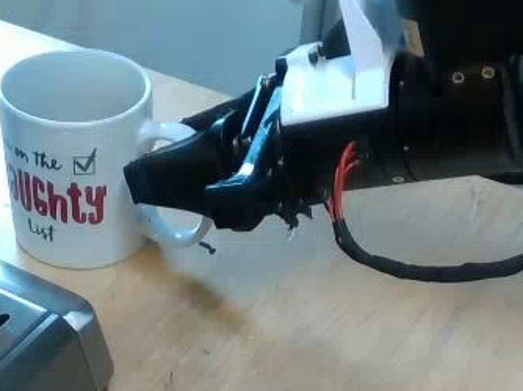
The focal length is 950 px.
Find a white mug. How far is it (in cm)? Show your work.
Position in the image: (74, 105)
Opposite edges: (79, 50), (119, 260)
Size in the image = sqrt((119 - 79)^2 + (260 - 50)^2) = 214 px
Actual size ≈ 11.8 cm
Distance = focal length * actual size / size in the image = 950 * 11.8 / 214 = 52.4 cm
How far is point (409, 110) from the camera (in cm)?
38.9
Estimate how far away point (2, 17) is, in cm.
159.9
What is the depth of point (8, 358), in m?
0.397
